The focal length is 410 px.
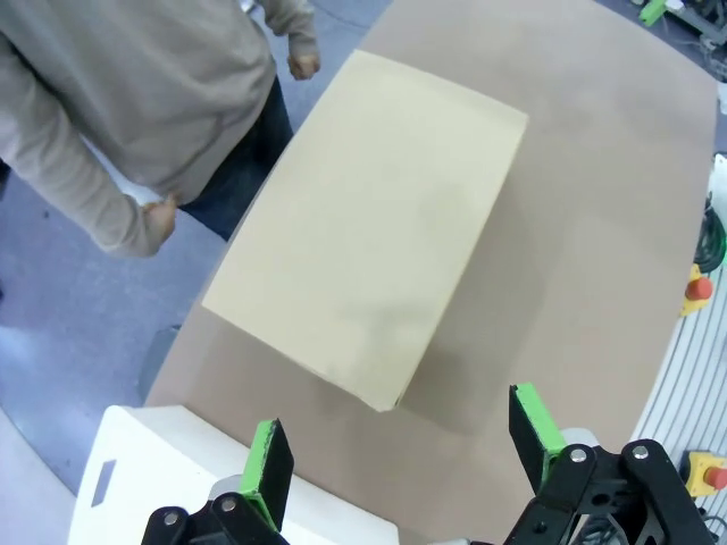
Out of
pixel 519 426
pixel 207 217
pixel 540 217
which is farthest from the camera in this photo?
pixel 207 217

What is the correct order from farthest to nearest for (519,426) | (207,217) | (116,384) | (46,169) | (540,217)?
(116,384) > (207,217) > (540,217) > (46,169) > (519,426)

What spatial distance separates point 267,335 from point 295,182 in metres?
0.156

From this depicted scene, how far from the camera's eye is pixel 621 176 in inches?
19.69

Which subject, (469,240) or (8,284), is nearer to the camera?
(469,240)

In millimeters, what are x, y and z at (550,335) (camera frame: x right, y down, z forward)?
(231, 70, 475)

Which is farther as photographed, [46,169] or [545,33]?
[545,33]

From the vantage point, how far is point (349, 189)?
0.402 metres

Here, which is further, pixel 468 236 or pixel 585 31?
pixel 585 31

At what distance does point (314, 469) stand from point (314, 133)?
1.292 ft

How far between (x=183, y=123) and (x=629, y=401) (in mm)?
730

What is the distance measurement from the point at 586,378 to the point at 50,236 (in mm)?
2275

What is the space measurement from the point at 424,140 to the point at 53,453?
2.160 metres

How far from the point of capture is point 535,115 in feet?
1.723

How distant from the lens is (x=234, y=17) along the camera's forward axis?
0.495m

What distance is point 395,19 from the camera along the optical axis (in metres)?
0.572

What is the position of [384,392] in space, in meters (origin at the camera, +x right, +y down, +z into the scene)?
(0.018, 0.102, 0.363)

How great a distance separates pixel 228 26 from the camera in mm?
488

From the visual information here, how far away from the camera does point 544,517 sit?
0.218 feet

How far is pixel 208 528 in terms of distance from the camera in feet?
0.267

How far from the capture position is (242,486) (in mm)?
98

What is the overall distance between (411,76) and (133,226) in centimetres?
42.6

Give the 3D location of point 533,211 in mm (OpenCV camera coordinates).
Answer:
(220, -88, 503)
